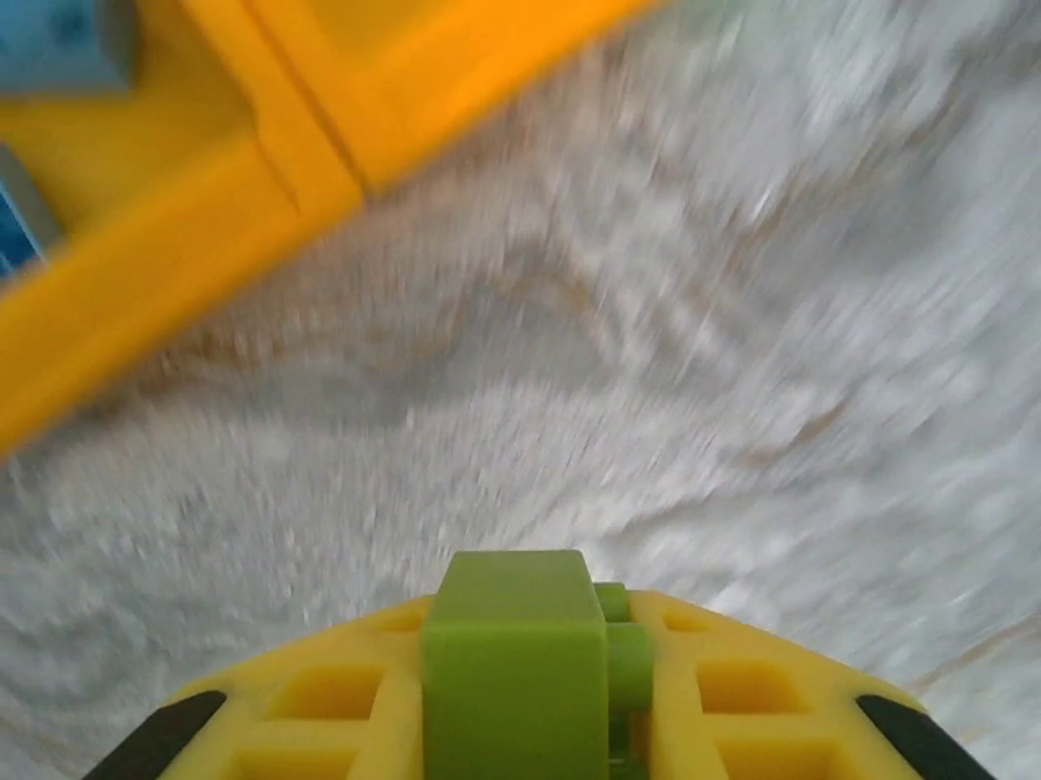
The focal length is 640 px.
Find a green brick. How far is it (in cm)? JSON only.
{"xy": [518, 667], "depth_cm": 6.8}
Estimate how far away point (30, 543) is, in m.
0.176
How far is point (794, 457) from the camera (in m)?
0.180
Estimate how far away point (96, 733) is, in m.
0.167
